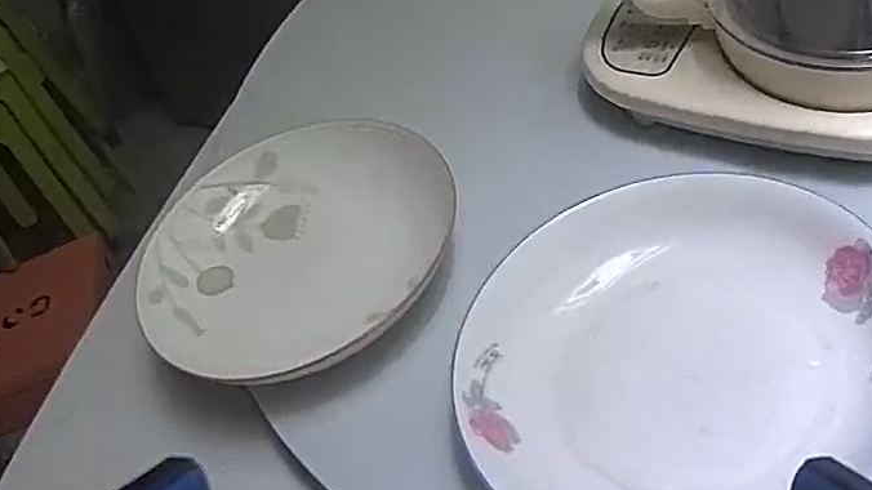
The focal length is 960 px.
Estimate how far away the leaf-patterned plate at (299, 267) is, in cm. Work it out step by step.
True size ≈ 18.3 cm
Opposite edges: (153, 348), (442, 156)
Apparent size = √((442 - 153)² + (348 - 156)²) = 347 px
Distance from the camera = focal length × true size / apparent size = 960 × 18.3 / 347 = 50.6 cm
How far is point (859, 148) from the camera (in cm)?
45.2
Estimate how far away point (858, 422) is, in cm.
35.2
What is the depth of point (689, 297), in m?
0.42
